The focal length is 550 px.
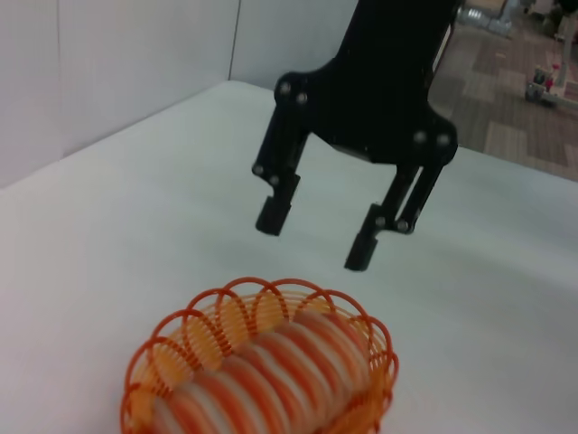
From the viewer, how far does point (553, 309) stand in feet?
1.665

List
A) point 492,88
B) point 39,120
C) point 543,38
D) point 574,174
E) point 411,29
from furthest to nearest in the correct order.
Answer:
point 543,38 > point 492,88 > point 574,174 > point 39,120 > point 411,29

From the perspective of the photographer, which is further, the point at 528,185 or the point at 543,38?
the point at 543,38

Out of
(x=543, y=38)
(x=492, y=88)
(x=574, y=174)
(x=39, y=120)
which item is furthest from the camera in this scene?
(x=543, y=38)

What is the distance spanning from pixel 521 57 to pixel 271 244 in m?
4.598

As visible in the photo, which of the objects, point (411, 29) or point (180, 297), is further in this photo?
point (180, 297)

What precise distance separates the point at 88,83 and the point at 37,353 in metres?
0.314

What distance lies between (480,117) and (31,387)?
299.1 centimetres

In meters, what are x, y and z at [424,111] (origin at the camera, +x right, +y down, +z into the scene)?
(0.057, -0.043, 0.222)

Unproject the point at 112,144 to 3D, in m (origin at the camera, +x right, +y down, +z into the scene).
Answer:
(-0.194, -0.086, 0.629)

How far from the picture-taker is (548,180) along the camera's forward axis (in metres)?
0.776

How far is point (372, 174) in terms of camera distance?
0.685 metres

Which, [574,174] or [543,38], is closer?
[574,174]

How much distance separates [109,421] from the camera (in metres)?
0.326

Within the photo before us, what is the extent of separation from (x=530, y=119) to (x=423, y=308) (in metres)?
3.009

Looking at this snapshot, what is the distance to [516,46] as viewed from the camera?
475.9cm

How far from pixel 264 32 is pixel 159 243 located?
503mm

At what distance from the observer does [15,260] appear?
0.431 m

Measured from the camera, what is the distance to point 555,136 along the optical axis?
2952 mm

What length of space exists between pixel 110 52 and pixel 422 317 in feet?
1.354

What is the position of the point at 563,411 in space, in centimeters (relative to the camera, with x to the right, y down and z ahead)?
(20.1, 13.8, 39.9)

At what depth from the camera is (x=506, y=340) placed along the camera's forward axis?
45.7 centimetres

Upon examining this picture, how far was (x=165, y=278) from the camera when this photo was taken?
1.460 feet
